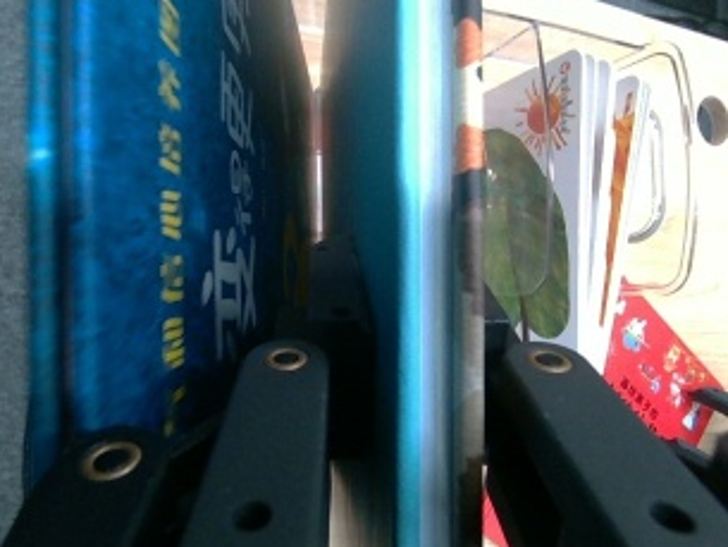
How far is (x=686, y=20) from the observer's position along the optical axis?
62.41 inches

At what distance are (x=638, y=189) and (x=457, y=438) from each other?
11.40 inches

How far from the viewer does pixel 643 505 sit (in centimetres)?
5.1

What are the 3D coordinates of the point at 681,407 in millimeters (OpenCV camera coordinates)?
(286, 121, 485)

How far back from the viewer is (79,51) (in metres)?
0.071

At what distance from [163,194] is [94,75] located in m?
0.020

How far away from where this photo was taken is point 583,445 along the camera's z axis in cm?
5.9

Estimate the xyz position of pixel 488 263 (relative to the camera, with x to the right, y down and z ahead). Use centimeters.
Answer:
(7.5, -0.6, 32.1)

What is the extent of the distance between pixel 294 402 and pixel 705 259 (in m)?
0.569

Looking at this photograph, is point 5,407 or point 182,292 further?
point 5,407

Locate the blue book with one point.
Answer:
(149, 201)

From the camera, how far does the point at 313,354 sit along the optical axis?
0.254 feet

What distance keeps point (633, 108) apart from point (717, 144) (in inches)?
12.94

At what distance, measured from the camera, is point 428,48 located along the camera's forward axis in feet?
0.216

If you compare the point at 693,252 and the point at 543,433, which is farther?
the point at 693,252

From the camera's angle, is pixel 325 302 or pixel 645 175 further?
pixel 645 175

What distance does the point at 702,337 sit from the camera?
51.7 cm

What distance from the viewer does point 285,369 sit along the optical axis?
0.073 meters
